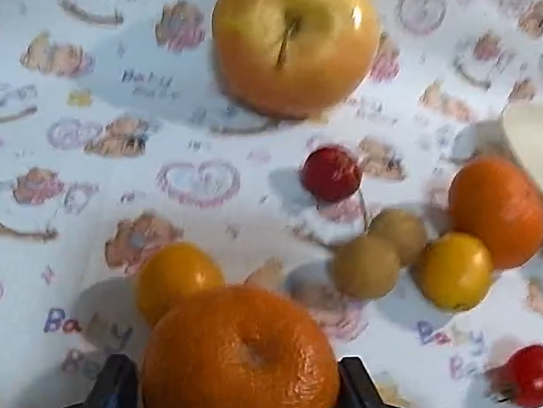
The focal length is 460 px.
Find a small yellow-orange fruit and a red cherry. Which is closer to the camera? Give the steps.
Small yellow-orange fruit: pixel (177, 276), depth ≈ 13.4 cm
Red cherry: pixel (329, 173), depth ≈ 19.1 cm
Compare the depths: 13.4 < 19.1
Answer: small yellow-orange fruit
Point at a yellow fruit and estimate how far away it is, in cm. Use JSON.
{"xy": [455, 270], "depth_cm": 15.2}
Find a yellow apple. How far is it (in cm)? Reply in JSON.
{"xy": [296, 35], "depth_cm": 20.0}
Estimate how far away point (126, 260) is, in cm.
16.5
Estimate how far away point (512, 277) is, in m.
0.18
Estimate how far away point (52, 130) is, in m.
0.21
